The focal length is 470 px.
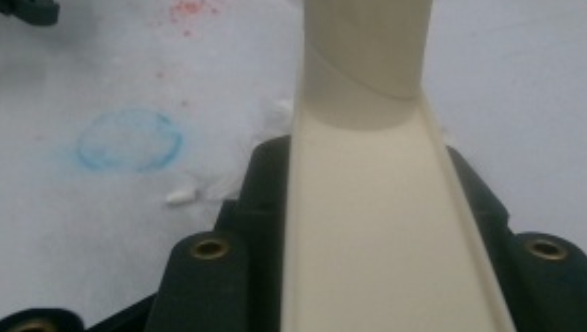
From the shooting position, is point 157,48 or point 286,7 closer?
point 157,48

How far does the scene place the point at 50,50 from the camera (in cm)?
27.5

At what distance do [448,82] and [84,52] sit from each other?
217mm

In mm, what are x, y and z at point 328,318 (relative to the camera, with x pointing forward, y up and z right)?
(66, -22, 5)

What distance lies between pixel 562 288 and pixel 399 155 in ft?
0.122

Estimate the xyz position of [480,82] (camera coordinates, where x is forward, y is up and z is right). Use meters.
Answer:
(0.282, 0.052, 0.116)

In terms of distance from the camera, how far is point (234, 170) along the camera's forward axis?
22.0 centimetres

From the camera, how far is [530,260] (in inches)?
2.70

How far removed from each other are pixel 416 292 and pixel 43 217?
0.175m

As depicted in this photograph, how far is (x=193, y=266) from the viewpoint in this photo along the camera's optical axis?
70 mm

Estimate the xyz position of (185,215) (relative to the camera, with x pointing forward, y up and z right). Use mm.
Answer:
(200, -21, -46)

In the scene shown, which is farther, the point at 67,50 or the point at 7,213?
the point at 67,50

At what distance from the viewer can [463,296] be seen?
0.220 ft

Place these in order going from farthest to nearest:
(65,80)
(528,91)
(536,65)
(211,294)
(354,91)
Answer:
(536,65) → (528,91) → (65,80) → (354,91) → (211,294)

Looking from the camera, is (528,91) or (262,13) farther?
(262,13)

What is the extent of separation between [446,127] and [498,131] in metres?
0.029

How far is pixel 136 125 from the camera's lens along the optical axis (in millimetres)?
236

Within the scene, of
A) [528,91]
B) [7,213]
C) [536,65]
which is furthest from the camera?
[536,65]

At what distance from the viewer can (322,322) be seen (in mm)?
66

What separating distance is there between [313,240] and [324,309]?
0.041 ft

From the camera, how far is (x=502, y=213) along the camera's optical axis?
0.268 feet

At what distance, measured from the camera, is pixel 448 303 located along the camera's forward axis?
67 mm

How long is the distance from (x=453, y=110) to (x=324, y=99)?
0.606ft
